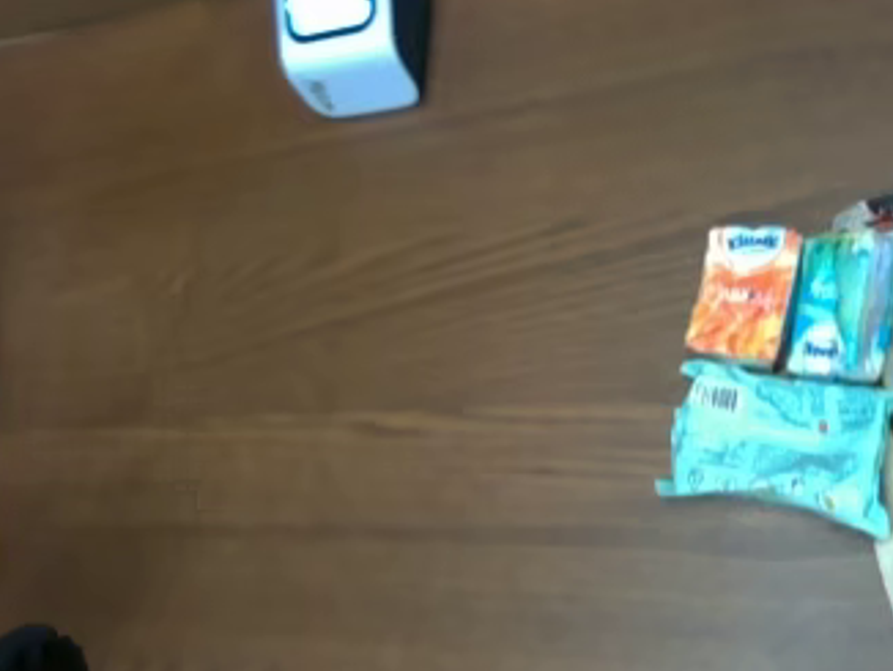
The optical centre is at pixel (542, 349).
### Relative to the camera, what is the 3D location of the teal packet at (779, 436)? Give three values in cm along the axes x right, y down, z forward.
[12.3, 4.5, 46.3]

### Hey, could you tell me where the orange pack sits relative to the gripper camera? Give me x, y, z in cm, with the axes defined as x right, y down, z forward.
[11.7, -5.3, 49.2]

